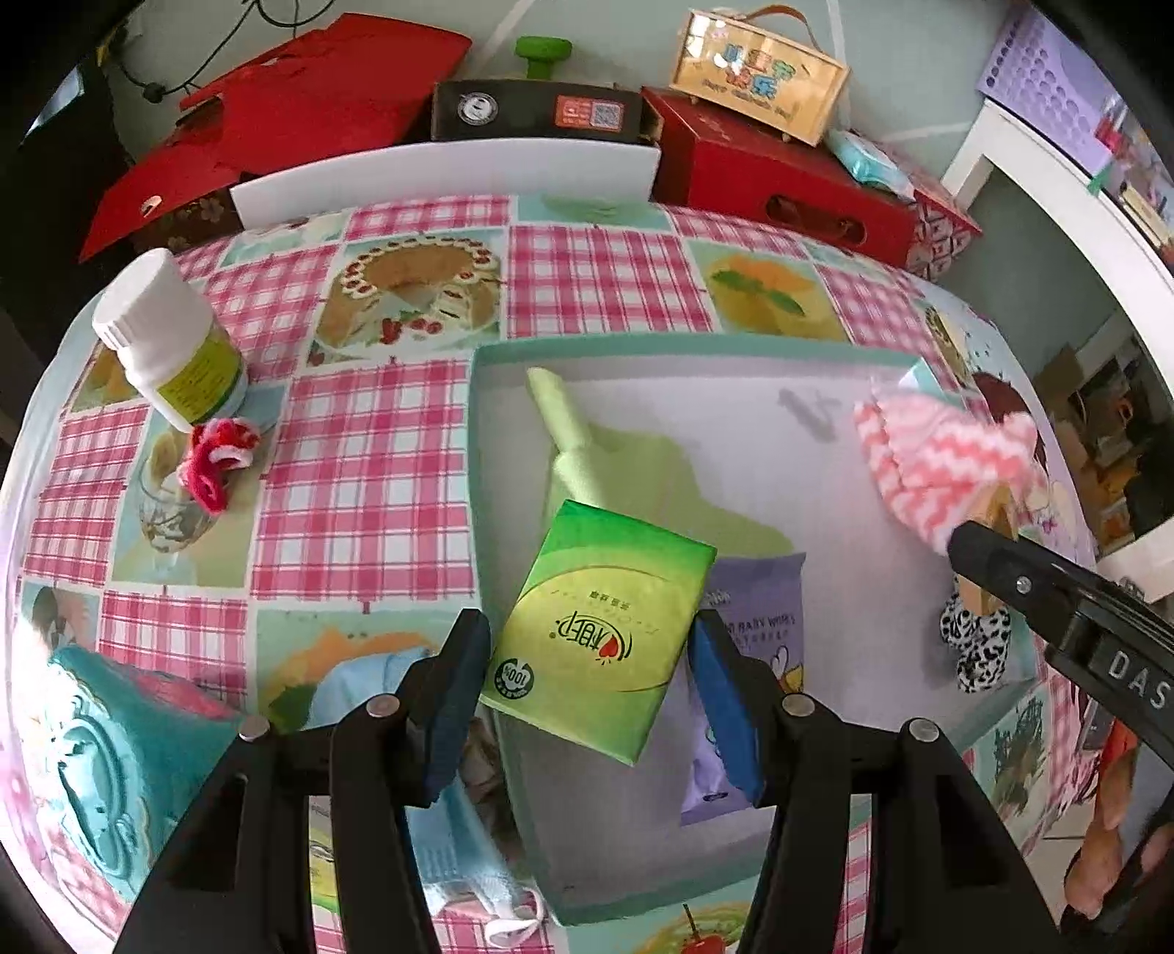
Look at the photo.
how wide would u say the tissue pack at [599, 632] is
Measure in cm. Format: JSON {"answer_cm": 4.5}
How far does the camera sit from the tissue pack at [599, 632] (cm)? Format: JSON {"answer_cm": 11.1}
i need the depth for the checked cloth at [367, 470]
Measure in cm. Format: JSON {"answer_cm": 18.8}
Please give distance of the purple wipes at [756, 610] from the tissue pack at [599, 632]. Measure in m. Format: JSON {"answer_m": 0.070}
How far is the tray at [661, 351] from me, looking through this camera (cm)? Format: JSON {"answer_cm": 20.9}
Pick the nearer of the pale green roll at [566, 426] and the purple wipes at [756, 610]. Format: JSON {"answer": "purple wipes"}
